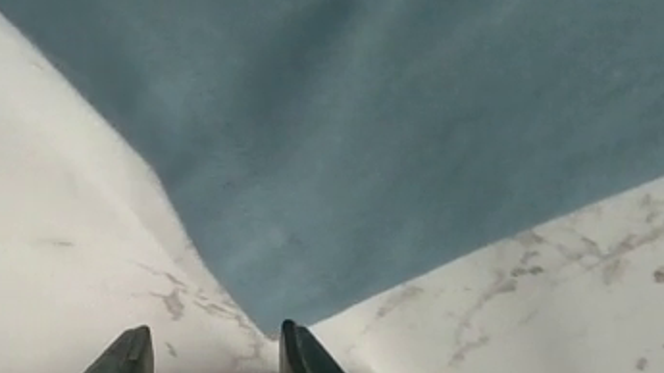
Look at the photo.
How far must the arm move sideways so the gripper is aligned with the blue cloth at <395, 22>? Use a full sentence. Answer: Lining my fingers up with the blue cloth at <395, 22> takes a sideways move of 1.6 inches right.
How far must the jaws travel forward to reach the level of the blue cloth at <395, 22>? Use a full sentence. Answer: Along the tool axis, the blue cloth at <395, 22> sits beyond the tool tip by 2.4 inches.
